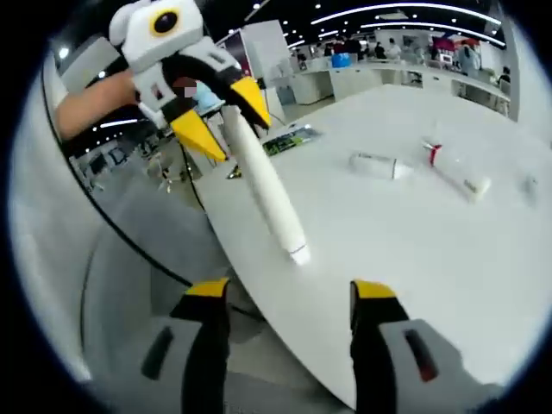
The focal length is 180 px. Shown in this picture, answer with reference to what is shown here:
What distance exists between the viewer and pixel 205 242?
0.30 metres

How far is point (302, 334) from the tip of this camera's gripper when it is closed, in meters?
0.08

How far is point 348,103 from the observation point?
627 millimetres

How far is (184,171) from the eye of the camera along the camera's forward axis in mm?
2863

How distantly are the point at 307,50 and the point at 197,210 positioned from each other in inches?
227.40

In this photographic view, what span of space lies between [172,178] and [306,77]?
3212 millimetres

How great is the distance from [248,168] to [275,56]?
4933 millimetres

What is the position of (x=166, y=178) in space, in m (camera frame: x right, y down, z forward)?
(-2.080, -0.407, 2.583)

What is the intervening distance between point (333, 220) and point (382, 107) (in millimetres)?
520

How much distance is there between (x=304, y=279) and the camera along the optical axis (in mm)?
196

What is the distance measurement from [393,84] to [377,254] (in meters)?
1.07

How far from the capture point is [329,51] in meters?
3.51

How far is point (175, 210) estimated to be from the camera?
0.957 feet

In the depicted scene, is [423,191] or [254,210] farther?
[254,210]

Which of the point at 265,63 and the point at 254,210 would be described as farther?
the point at 265,63

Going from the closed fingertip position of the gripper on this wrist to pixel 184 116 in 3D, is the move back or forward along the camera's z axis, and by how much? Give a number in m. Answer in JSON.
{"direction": "back", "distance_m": 0.021}

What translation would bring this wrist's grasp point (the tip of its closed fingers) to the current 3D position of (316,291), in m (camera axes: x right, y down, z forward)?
(0.020, 0.043, 0.053)

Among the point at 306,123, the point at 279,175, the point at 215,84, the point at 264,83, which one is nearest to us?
the point at 215,84

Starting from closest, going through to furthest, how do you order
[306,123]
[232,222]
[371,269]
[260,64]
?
[371,269]
[232,222]
[306,123]
[260,64]

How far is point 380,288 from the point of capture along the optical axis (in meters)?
0.09

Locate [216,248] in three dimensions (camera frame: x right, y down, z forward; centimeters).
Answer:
(-12.7, 8.4, 29.8)

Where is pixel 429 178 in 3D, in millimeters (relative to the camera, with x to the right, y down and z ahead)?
(241, -40, 237)

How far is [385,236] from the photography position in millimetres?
200

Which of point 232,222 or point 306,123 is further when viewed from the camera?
point 306,123

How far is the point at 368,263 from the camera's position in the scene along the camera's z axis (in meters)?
0.18

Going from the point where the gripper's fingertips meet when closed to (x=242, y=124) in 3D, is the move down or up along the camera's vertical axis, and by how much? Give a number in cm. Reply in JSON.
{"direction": "up", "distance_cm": 11.4}

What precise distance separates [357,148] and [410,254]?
0.840 feet
